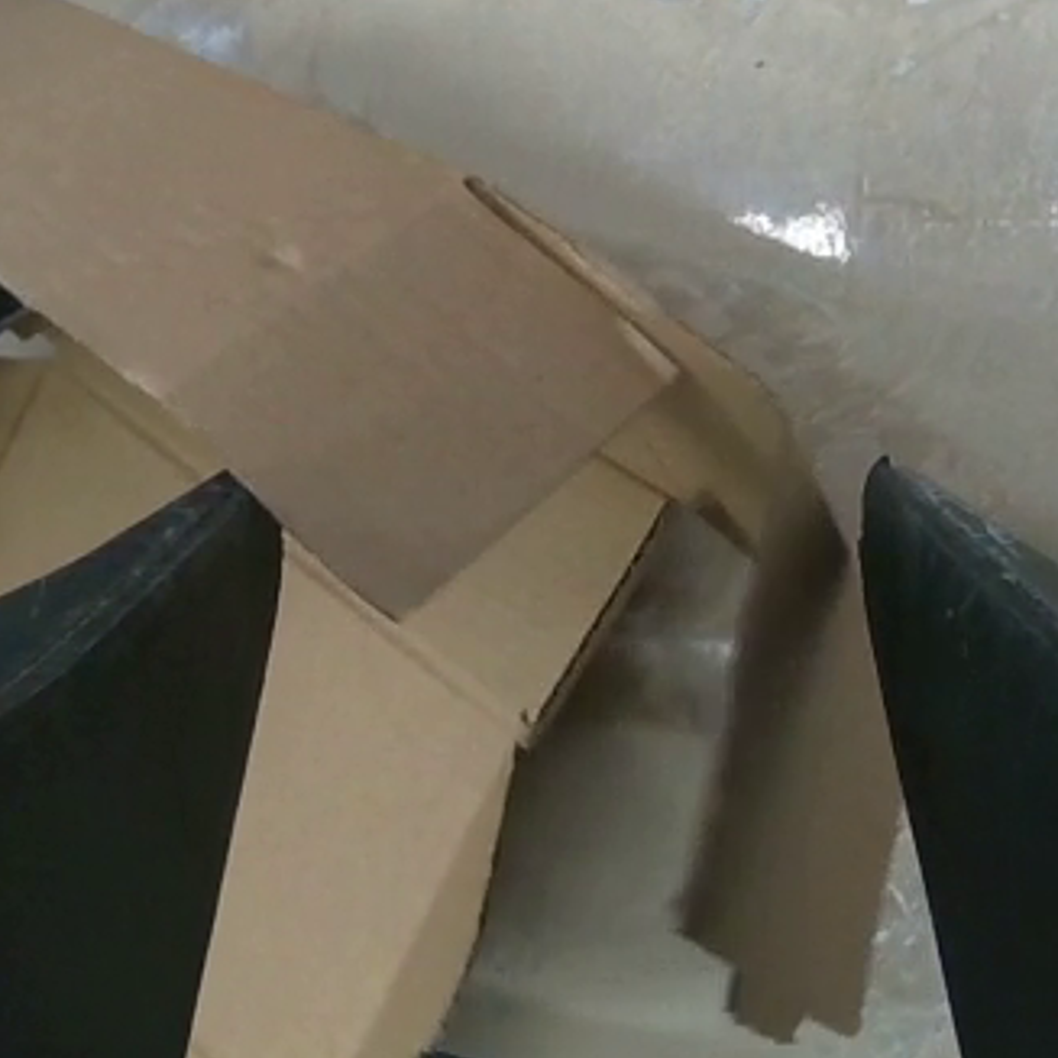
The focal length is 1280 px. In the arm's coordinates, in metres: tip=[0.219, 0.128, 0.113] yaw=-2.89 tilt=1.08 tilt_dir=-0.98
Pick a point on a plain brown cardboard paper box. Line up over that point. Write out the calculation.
Plain brown cardboard paper box: pixel (289, 302)
Where the gripper would land: (567, 493)
Error right in the image ≈ -0.029 m
Error up in the image ≈ 0.022 m
Image right, in the arm's axes = (cos(yaw), sin(yaw)) = (cos(-2.89), sin(-2.89)) = (-0.969, -0.249)
Image up, in the arm's axes = (-sin(yaw), cos(yaw)) = (0.249, -0.969)
Move = error right · image right + error up · image up = -0.029 · (-0.969, -0.249) + 0.022 · (0.249, -0.969) = (0.034, -0.014) m
Target = tip + move = (0.219, 0.128) + (0.034, -0.014) = (0.253, 0.114) m
Distance to move = √(0.034² + (-0.014)²) = 0.037 m
Lined up before the move (within 0.02 m)? 0.037 ≥ 0.02, so no
